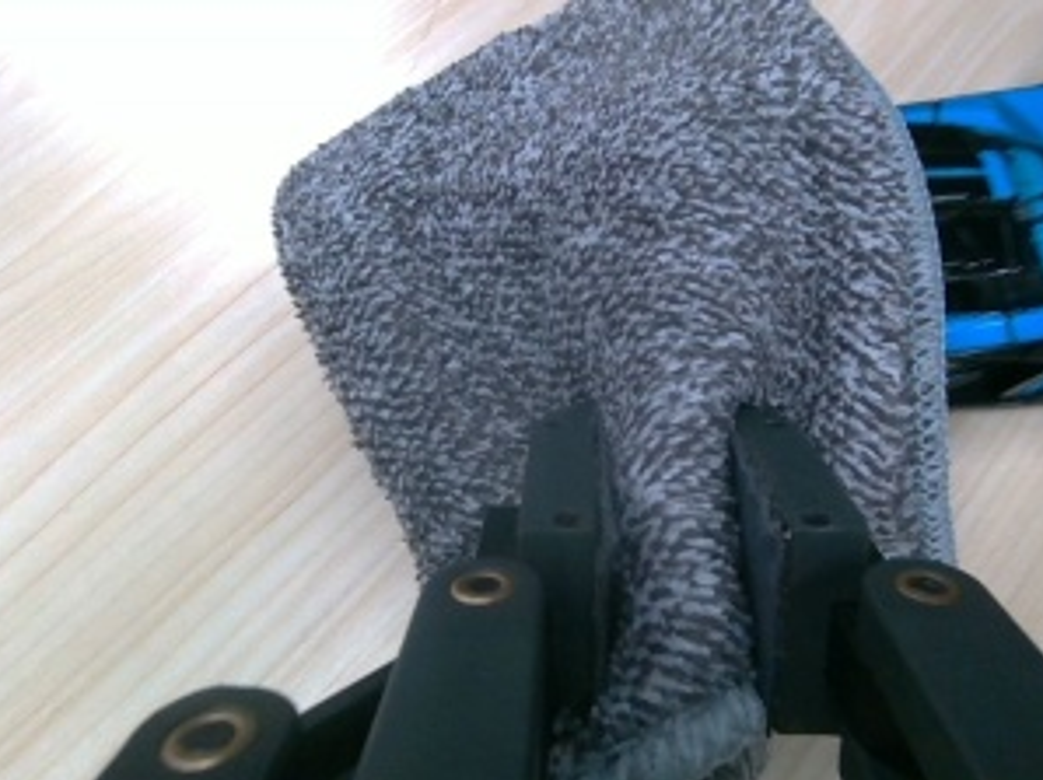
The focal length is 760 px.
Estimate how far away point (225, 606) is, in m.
0.153
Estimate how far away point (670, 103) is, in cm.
10.9
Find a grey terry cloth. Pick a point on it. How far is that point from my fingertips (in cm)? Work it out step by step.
Where the fingertips would meet: at (649, 470), depth ≈ 11.4 cm
Grey terry cloth: at (617, 225), depth ≈ 10.2 cm
Forward = object depth − fingertip depth = 10.2 − 11.4 = -1.2 cm
Right of the fingertips ≈ -0.5 cm
Down from the fingertips ≈ -3.4 cm
Straight-line distance = √(forward² + right² + down²) = √((-1.2)² + (-0.5)² + (-3.4)²) = 3.6 cm
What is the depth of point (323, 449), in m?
0.166
